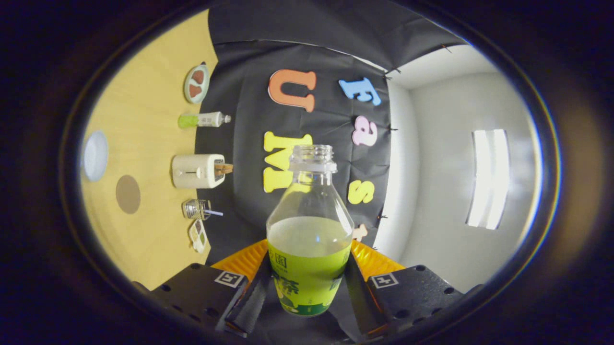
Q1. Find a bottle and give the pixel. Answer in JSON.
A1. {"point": [309, 225]}

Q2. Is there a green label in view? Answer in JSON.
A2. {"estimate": true}

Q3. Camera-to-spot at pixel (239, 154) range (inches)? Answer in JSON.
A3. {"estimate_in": 28.2}

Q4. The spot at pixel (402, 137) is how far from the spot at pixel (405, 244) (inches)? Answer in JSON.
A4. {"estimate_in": 50.9}

